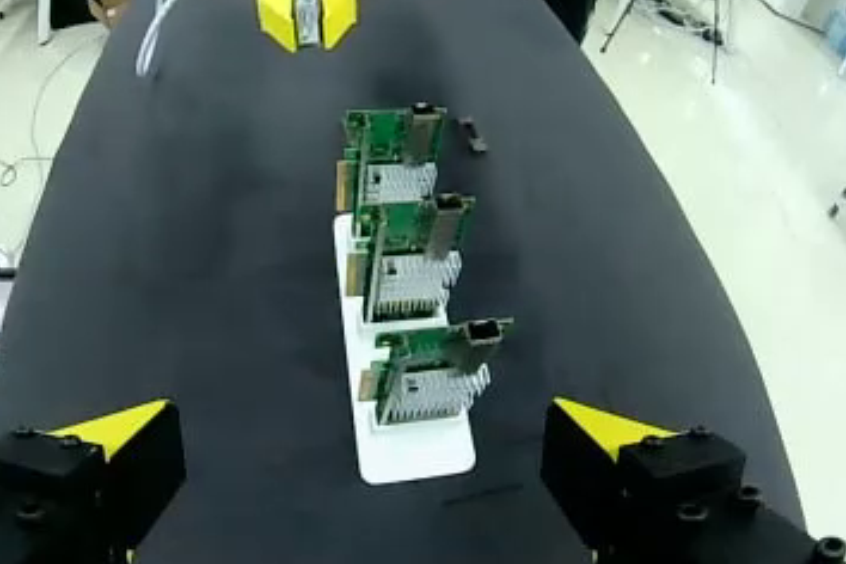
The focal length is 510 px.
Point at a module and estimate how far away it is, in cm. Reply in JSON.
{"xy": [405, 261], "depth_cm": 29.9}
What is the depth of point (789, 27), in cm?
301.0
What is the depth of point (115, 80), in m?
0.556
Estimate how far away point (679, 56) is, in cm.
226.9
